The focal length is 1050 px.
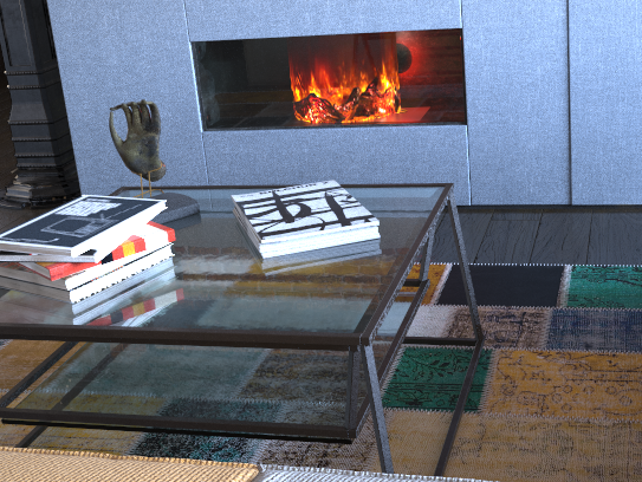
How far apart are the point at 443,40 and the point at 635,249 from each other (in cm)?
86

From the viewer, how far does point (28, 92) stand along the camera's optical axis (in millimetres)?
3794

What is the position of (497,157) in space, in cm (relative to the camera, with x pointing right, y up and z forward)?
(54, 26, 323)

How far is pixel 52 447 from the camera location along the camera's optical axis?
2.11 meters

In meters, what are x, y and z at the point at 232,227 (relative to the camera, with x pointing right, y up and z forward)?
(-0.17, 0.03, 2.05)

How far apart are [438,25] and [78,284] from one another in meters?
1.73

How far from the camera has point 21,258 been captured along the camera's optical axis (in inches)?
69.3

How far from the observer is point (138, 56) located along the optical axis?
11.3 feet

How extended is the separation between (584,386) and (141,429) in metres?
0.91

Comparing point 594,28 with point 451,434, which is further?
point 594,28

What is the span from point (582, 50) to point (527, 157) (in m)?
0.36

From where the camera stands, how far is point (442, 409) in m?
2.10

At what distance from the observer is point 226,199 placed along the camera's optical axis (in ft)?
7.33

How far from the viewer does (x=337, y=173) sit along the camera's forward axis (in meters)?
3.39

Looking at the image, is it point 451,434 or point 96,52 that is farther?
point 96,52

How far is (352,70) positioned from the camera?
3271mm

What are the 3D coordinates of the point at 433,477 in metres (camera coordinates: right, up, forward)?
(0.13, -0.28, 1.23)

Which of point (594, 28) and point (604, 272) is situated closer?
point (604, 272)

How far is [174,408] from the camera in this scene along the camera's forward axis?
1.81 m

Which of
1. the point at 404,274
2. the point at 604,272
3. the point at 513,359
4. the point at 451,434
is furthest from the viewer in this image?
the point at 604,272

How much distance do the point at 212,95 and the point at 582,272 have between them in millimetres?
1380

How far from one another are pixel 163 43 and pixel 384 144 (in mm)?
790

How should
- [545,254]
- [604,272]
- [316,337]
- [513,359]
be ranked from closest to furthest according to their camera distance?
[316,337]
[513,359]
[604,272]
[545,254]
